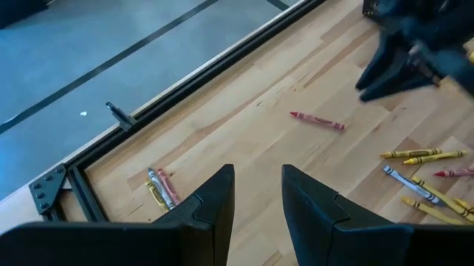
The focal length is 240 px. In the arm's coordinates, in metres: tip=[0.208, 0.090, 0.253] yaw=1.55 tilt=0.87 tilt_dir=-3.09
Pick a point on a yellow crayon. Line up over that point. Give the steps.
Yellow crayon: at (455, 154)
Spot straight below the gripper: (263, 239)
Error right in the image ≈ 0.297 m
Error up in the image ≈ 0.112 m
Image right, in the arm's axes = (cos(yaw), sin(yaw)) = (cos(1.55), sin(1.55)) = (0.021, 1.000)
Image up, in the arm's axes = (-sin(yaw), cos(yaw)) = (-1.000, 0.021)
Move = error right × image right + error up × image up = 0.297 × (0.021, 1.000) + 0.112 × (-1.000, 0.021) = (-0.106, 0.299) m
Goal = tip + move = (0.208, 0.090) + (-0.106, 0.299) = (0.102, 0.389) m
Length of the move = √((-0.106)² + 0.299²) = 0.317 m
Lined up already (within 0.02 m)? 0.317 ≥ 0.02, so no
